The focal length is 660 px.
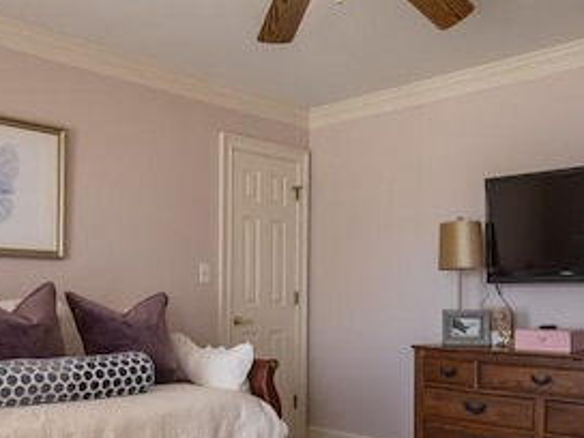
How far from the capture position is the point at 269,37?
2711 millimetres

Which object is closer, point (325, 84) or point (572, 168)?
point (572, 168)

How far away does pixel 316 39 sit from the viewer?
3522 mm

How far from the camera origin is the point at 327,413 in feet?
14.9

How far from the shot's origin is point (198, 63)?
3937 mm

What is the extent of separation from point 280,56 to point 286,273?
4.98ft

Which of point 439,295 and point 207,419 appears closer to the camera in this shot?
point 207,419

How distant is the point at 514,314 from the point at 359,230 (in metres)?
1.23

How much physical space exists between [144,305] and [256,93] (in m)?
1.74

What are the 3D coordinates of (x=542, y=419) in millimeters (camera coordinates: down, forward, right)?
(931, 2977, 1159)

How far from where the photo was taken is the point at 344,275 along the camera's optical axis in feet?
15.0

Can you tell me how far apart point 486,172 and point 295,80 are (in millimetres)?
1278

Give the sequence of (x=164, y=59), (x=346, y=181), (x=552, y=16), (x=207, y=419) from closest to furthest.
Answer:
(x=207, y=419)
(x=552, y=16)
(x=164, y=59)
(x=346, y=181)

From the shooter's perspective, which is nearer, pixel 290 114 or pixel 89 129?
pixel 89 129

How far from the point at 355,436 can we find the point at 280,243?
4.65 feet

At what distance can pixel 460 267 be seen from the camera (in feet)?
11.9

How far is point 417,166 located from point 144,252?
1763mm

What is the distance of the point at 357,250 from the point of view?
4.52 metres

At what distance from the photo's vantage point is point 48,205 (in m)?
3.49

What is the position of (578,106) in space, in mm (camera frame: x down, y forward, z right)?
(-579, 3607, 1514)

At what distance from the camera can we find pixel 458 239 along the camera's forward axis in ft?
12.1

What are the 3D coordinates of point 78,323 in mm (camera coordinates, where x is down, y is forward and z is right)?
(502, 3131, -1017)

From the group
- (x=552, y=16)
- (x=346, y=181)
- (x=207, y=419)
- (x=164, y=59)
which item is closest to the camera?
(x=207, y=419)
